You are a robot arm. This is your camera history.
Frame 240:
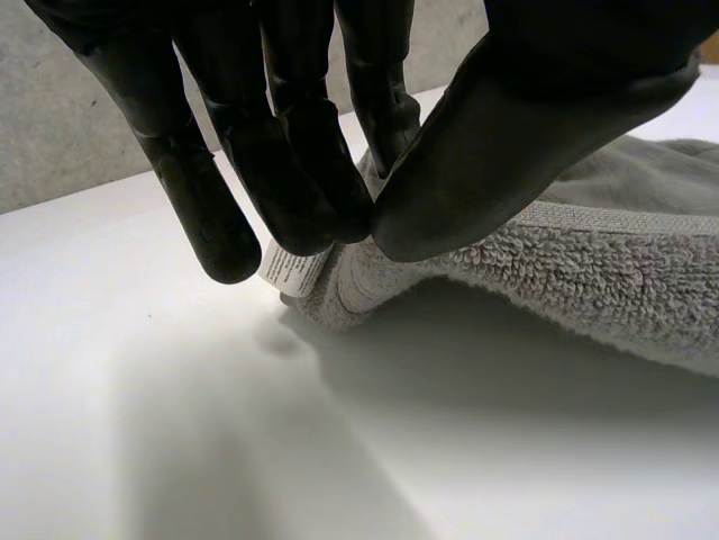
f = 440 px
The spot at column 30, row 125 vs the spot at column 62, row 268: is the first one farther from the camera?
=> yes
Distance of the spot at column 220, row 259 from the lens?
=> approximately 11.8 cm
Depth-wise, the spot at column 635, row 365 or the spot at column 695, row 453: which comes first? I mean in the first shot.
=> the spot at column 695, row 453
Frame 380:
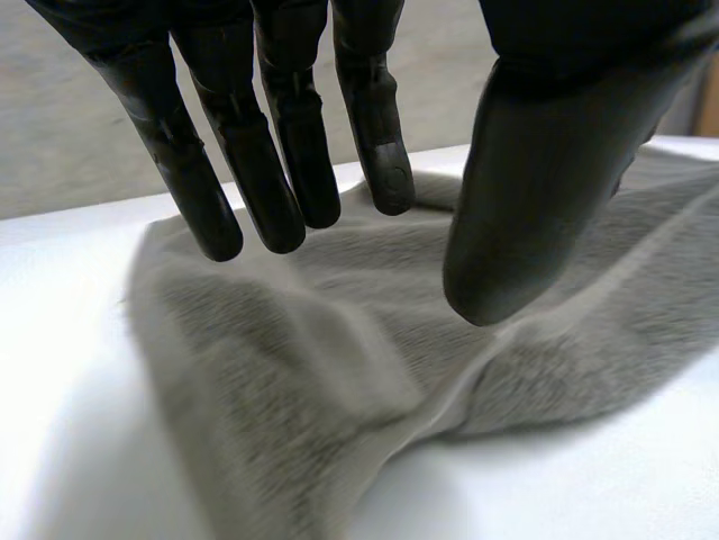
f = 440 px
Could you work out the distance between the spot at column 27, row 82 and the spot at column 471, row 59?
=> approximately 67.9 cm
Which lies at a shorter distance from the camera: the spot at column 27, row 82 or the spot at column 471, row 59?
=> the spot at column 27, row 82
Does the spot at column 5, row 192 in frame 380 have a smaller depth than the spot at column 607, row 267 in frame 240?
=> no
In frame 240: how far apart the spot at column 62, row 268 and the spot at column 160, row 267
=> approximately 10.4 cm
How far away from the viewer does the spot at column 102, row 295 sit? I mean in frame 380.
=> approximately 31.2 cm
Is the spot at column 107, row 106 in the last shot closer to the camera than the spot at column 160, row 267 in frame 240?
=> no
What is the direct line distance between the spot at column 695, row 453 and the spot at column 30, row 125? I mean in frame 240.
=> approximately 69.6 cm
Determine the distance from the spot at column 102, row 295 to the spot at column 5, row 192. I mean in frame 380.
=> approximately 35.0 cm
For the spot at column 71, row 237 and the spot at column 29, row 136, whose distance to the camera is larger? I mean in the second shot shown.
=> the spot at column 29, row 136
